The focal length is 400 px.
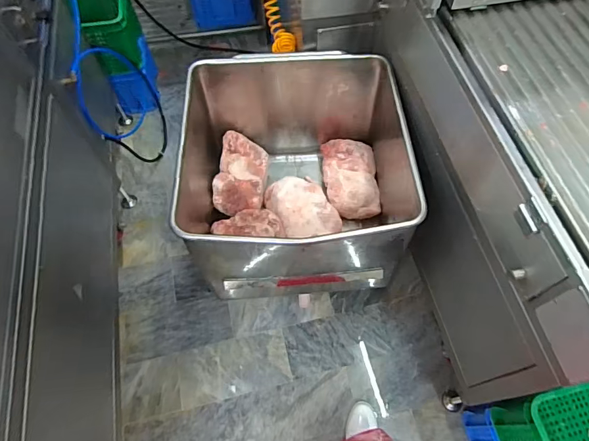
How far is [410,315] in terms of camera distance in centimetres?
157.1

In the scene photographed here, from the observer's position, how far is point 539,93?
0.850 metres

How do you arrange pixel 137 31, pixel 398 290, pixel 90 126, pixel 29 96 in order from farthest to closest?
pixel 137 31
pixel 398 290
pixel 90 126
pixel 29 96

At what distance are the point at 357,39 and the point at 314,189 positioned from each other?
1.793 feet

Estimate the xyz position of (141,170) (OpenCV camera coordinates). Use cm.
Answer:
(-70.4, -23.3, 192.2)

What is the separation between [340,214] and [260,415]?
2.542ft

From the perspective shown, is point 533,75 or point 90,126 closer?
point 533,75

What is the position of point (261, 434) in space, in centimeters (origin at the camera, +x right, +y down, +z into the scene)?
(-11.0, 74.8, 141.3)

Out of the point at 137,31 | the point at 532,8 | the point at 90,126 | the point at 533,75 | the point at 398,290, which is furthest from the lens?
the point at 137,31

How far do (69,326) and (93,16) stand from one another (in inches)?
58.49

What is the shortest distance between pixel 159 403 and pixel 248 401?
1.049 feet

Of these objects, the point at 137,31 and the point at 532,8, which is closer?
the point at 532,8

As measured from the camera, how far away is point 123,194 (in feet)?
5.735

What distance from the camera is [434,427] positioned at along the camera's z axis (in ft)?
4.605

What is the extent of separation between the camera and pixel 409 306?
1.582 meters

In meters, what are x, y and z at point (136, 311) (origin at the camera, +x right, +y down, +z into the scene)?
(-0.613, 0.356, 1.619)

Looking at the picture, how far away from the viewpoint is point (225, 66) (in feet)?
4.483

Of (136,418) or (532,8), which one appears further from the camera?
(136,418)

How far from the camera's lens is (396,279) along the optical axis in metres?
1.635

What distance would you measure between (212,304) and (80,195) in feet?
2.053

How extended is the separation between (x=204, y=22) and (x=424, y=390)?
7.062ft

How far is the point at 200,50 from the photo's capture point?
7.211ft

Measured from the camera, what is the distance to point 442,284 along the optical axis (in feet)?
4.107
